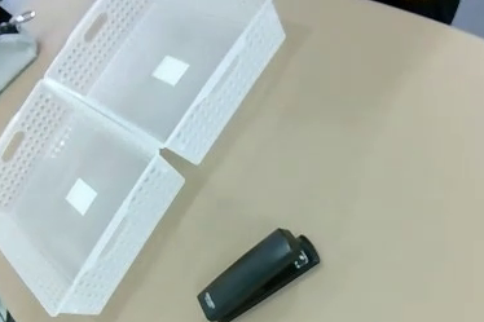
how long the stapler in real life

4.7 inches

